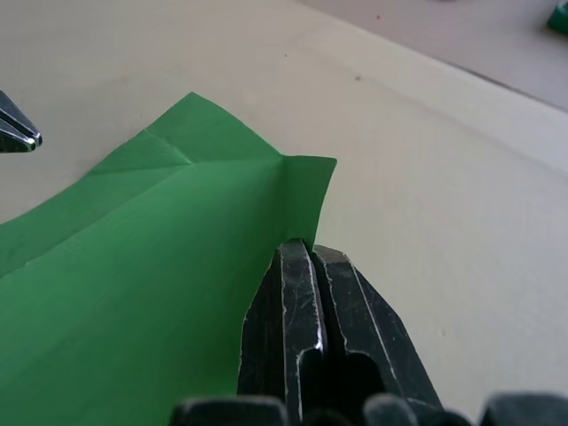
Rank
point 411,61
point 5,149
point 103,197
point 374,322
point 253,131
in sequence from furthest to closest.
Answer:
point 411,61 > point 253,131 > point 103,197 > point 5,149 > point 374,322

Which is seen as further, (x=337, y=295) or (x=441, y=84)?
(x=441, y=84)

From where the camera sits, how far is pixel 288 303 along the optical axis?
64mm

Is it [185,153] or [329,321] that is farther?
[185,153]

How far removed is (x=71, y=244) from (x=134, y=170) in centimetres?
4.5

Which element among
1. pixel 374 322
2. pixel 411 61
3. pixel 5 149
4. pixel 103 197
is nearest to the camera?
pixel 374 322

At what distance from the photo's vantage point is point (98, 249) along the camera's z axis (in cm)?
13.5

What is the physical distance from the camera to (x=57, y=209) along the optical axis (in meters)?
0.153

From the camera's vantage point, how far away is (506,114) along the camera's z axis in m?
0.196

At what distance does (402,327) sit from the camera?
6.3cm

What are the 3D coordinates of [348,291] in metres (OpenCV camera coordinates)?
(0.013, 0.016, 0.068)

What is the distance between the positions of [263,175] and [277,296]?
93mm

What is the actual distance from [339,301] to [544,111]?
20.3 cm

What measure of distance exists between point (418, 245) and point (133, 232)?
0.387ft

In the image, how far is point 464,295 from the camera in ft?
0.435

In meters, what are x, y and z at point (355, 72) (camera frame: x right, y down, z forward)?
(0.047, -0.091, 0.226)

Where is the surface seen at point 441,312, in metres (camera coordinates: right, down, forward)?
(0.059, 0.038, 0.129)

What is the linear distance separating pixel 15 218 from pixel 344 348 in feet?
0.530

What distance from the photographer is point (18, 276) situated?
0.419 feet

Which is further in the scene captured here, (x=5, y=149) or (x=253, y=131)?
(x=253, y=131)

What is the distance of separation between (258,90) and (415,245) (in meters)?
0.132

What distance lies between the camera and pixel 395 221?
0.154 metres

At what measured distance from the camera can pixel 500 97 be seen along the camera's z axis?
0.203 meters
